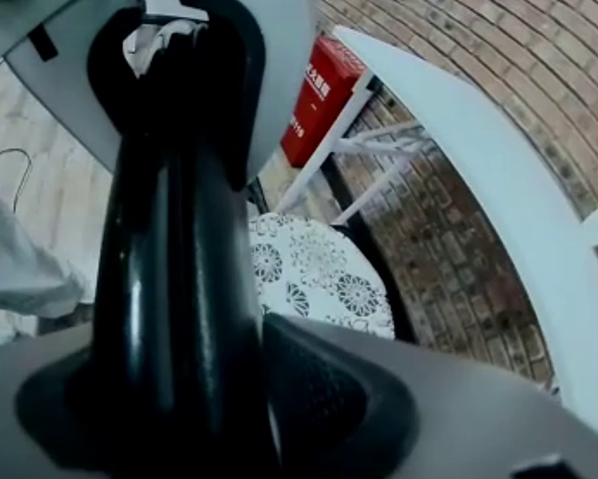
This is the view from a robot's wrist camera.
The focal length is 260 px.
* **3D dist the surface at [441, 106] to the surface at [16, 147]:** 127 cm
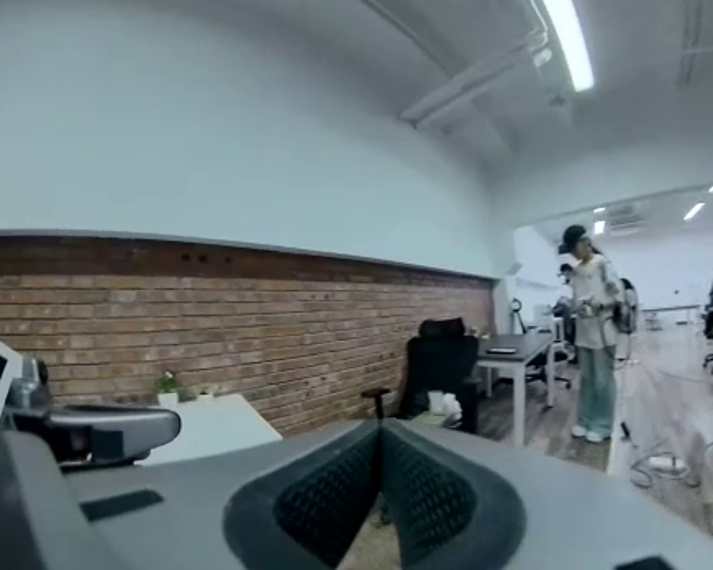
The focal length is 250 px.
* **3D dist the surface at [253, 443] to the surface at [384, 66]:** 261 cm
